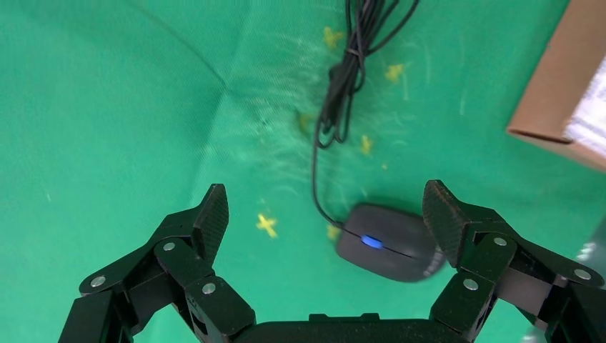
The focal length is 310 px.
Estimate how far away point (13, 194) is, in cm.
20.1
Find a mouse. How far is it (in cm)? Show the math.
Position in the image: (389, 244)
Edge pixels: (383, 276), (402, 211)
Apparent size = √((402 − 383)² + (276 − 211)²) = 68 px
True size ≈ 6.1 cm
Distance = focal length × true size / apparent size = 310 × 6.1 / 68 = 27.8 cm
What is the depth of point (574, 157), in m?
0.278
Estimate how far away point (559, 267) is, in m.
0.090
